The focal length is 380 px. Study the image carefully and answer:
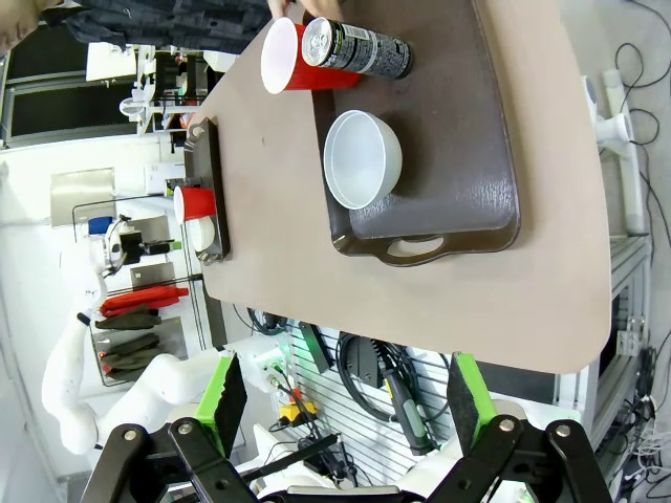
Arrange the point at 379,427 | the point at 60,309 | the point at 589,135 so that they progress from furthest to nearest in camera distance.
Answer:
the point at 60,309 > the point at 379,427 > the point at 589,135

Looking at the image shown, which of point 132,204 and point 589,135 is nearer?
point 589,135

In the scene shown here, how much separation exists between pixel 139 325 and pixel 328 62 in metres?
4.39

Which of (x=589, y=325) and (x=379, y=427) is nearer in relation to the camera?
(x=589, y=325)

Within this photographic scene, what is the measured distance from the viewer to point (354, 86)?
0.48 metres

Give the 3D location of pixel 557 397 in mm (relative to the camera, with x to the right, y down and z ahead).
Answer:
(312, 196, 450)

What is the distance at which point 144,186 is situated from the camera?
4111mm

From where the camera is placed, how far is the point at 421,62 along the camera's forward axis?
14.97 inches

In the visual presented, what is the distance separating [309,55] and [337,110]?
0.17 m

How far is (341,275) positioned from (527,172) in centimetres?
33.1

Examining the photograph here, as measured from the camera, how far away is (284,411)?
102.9cm

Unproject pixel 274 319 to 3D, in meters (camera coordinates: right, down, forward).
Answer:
(-0.187, 0.181, 1.123)

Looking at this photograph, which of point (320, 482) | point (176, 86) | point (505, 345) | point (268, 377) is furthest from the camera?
point (176, 86)

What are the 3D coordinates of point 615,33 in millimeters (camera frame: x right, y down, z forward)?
(914, -739, 834)

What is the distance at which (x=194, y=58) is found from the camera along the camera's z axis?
9.676 ft

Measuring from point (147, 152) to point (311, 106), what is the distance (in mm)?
4323

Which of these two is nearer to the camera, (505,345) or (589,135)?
(589,135)

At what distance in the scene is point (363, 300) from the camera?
546 mm

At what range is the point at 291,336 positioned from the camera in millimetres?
1075

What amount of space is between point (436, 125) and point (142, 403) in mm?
1017

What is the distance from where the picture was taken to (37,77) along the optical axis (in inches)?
121.87

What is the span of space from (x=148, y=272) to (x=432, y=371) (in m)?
4.23

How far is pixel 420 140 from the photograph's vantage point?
40.8 centimetres
